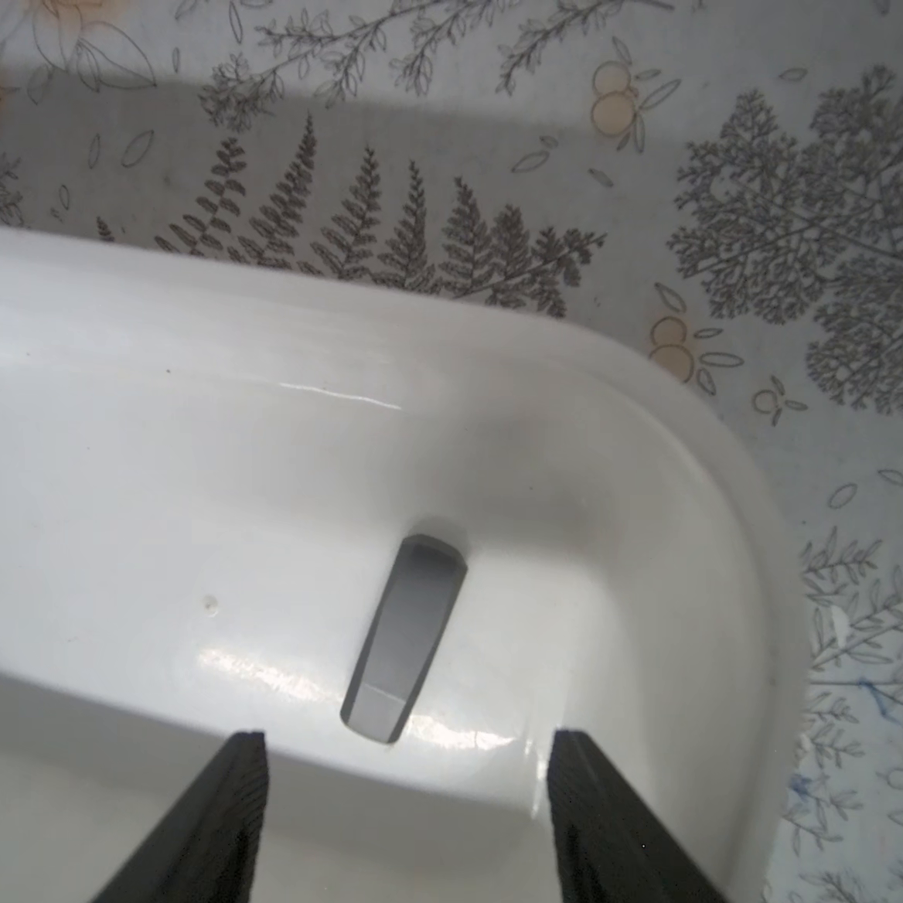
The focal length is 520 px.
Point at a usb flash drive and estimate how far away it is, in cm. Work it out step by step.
Position in the image: (403, 638)
Opposite edges: (366, 737), (440, 540)
Apparent size = √((440 - 366)² + (737 - 540)²) = 210 px
Real size ≈ 5.9 cm
Distance = focal length × real size / apparent size = 520 × 5.9 / 210 = 14.6 cm
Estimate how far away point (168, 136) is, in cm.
14.6
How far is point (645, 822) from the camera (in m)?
0.071
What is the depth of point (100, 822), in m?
0.154
